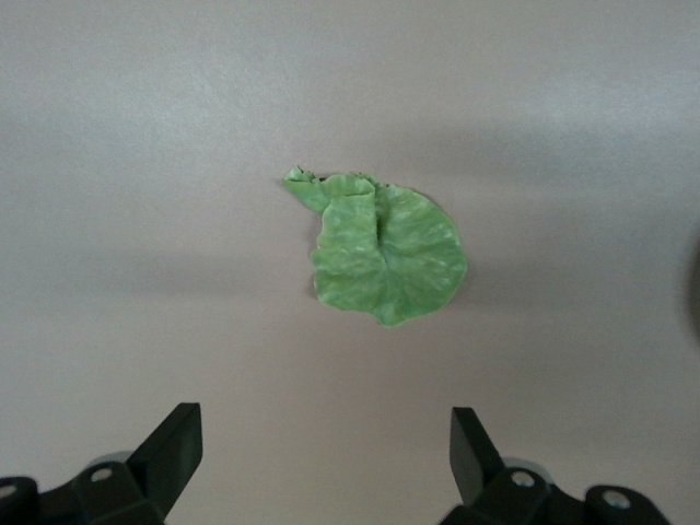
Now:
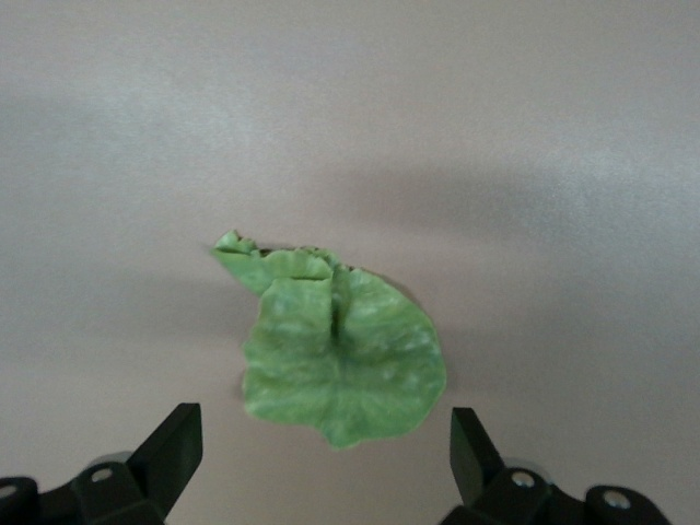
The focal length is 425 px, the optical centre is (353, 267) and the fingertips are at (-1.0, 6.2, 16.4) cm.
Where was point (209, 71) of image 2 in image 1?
[268, 46]
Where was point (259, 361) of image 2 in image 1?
[324, 265]
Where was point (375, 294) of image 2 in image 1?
[408, 202]
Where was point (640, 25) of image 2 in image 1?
out of view
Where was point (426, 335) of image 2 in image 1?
[448, 231]
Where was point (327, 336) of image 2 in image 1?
[375, 237]
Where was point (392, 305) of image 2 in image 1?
[421, 208]
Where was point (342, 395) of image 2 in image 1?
[390, 282]
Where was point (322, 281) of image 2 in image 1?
[367, 195]
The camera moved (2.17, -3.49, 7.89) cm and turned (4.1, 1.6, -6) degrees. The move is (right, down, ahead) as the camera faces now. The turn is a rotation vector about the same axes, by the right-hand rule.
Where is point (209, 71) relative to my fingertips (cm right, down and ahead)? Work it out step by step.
Match in image 1: (268, 46)
Lens distortion: small
With the camera's turn undone = (268, 46) rotated by (-4.1, -1.6, 6) degrees = (280, 74)
Shift in x = 280 - 209 = 71 px
Pixels from centre = 280 - 353 = -73 px
Depth = (focal length * move right - pixels from centre * move ahead) / shift = (425 * 2.17 - (-73) * 7.89) / 71 = (922.25 - (-575.97)) / 71 = 1498.22 / 71 = 21.1 cm
Right of the camera = (x - centre x) * depth / focal length = (209 - 353) * 21.1 / 425 = -7.1 cm
Down from the camera = (y - centre y) * depth / focal length = (71 - 267) * 21.1 / 425 = -9.7 cm
From the fingertips = (right, down, depth) - fingertips = (-7.1, -9.7, 21.1) - (-1.0, 6.2, 16.4) = (-6.1, -15.9, 4.7) cm
Between the fingers? no
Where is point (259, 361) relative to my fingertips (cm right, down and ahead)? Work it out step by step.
Match in image 1: (324, 265)
Lens distortion: small
With the camera's turn undone = (324, 265) rotated by (-4.1, -1.6, 6) degrees = (311, 292)
Shift in y = 292 - 361 = -69 px
Pixels from centre = 292 - 267 = 25 px
Depth = (focal length * move down - pixels from centre * move ahead) / shift = (425 * (-3.49) - 25 * 7.89) / (-69) = (-1483.25 - 197.25) / (-69) = -1680.5 / (-69) = 24.4 cm
Right of the camera = (x - centre x) * depth / focal length = (259 - 353) * 24.4 / 425 = -5.4 cm
Down from the camera = (y - centre y) * depth / focal length = (361 - 267) * 24.4 / 425 = 5.4 cm
From the fingertips = (right, down, depth) - fingertips = (-5.4, 5.4, 24.4) - (-1.0, 6.2, 16.4) = (-4.4, -0.8, 8.0) cm
Between the fingers? no
